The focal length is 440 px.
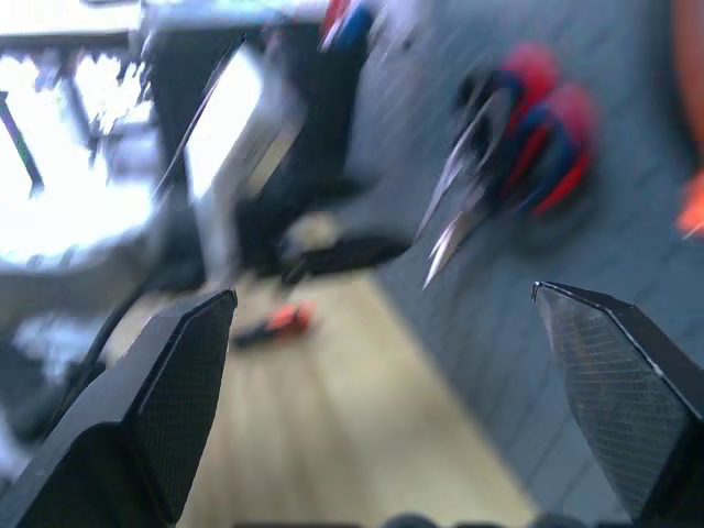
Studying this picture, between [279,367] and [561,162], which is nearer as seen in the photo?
[561,162]

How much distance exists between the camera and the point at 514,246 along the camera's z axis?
267 mm

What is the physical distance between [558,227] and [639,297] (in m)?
0.05

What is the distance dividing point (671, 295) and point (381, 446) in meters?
0.24

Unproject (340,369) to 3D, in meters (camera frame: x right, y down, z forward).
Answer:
(-0.006, 0.100, 0.412)

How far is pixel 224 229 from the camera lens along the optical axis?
0.679 ft

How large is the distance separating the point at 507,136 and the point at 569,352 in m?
0.16

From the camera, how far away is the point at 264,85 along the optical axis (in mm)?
192

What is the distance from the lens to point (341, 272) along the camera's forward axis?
0.24 meters

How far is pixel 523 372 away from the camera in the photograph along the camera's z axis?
28.9 cm

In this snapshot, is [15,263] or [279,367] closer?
[15,263]

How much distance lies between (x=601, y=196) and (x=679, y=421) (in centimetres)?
17.2

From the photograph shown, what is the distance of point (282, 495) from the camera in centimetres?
31.8

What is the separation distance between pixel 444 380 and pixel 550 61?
271 mm

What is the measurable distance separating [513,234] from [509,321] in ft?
0.20

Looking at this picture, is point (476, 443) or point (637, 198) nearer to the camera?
point (637, 198)

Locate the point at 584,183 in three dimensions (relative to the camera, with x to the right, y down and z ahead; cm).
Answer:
(11.7, -3.9, 21.1)

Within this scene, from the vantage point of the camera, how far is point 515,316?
0.28 meters

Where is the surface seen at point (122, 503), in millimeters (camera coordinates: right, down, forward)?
(-33, 35, 63)

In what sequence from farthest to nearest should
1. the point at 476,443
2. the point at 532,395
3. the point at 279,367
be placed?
the point at 279,367, the point at 476,443, the point at 532,395

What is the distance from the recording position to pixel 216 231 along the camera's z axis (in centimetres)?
20.6

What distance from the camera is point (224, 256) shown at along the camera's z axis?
214 mm

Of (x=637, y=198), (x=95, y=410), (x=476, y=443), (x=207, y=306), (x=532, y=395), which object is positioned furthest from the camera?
(x=476, y=443)
